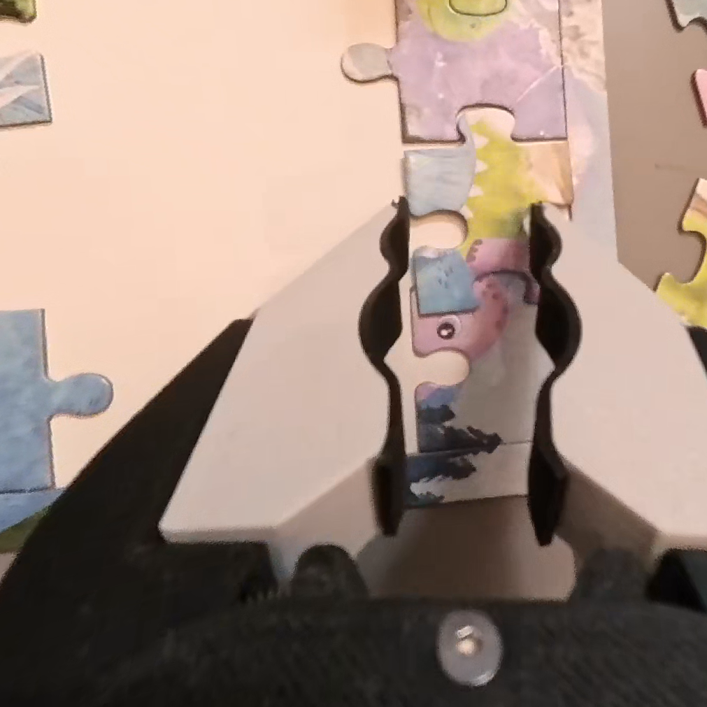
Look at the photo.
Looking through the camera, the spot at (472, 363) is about 16 cm away.
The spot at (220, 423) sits 8 cm from the camera.
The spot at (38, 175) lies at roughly 16 cm from the camera.
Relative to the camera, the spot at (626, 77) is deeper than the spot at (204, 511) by 7 cm.
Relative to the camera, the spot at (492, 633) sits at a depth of 6 cm.
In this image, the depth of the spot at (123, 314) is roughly 16 cm.
